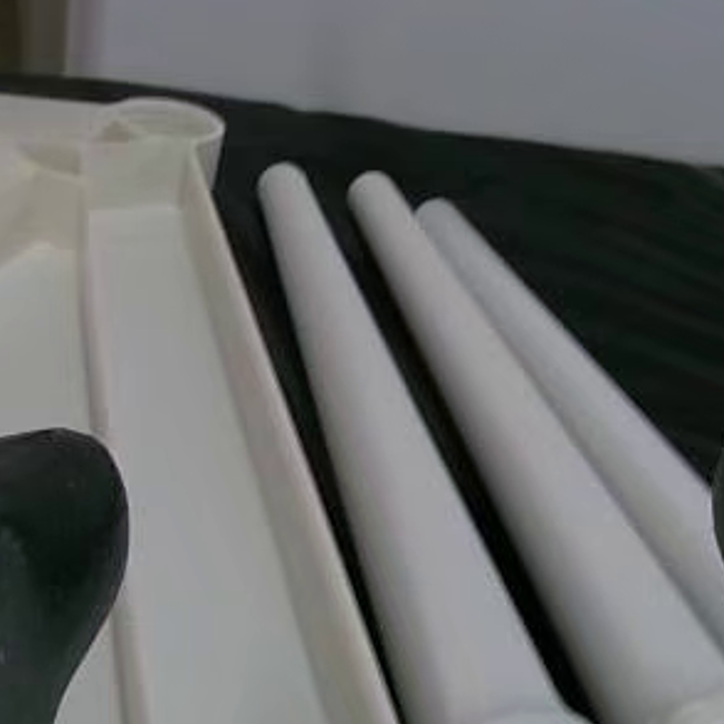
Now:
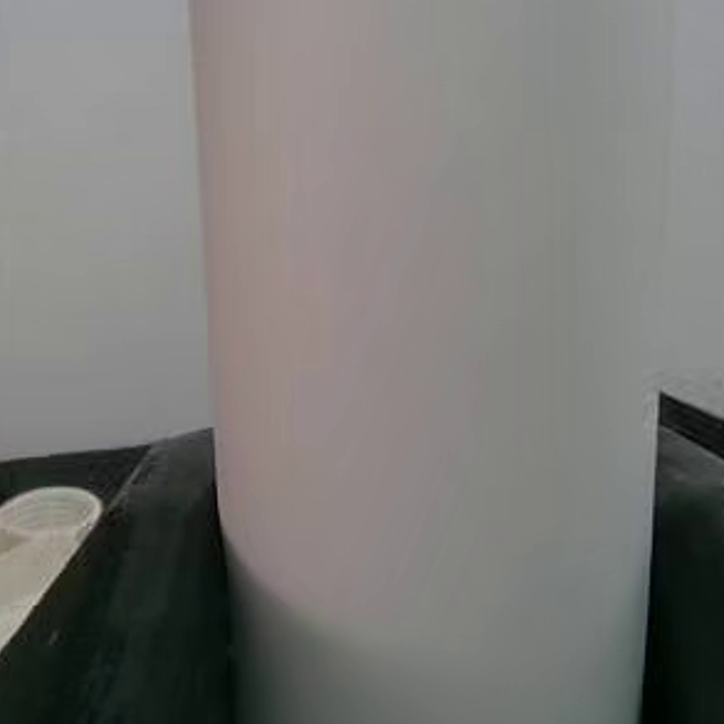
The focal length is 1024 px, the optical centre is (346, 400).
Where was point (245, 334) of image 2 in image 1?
moved
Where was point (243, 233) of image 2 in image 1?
moved
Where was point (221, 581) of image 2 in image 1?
on the gripper
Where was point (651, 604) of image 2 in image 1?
on the gripper
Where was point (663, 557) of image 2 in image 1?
on the gripper
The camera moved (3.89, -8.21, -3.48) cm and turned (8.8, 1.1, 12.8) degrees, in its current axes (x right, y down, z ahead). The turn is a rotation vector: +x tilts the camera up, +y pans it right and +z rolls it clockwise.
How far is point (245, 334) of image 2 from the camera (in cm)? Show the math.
Same point in image 1: it moved, so can't triangulate
Depth ≈ 6.7 cm
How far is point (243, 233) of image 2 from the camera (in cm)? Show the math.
Same point in image 1: it moved, so can't triangulate
Depth ≈ 6.6 cm
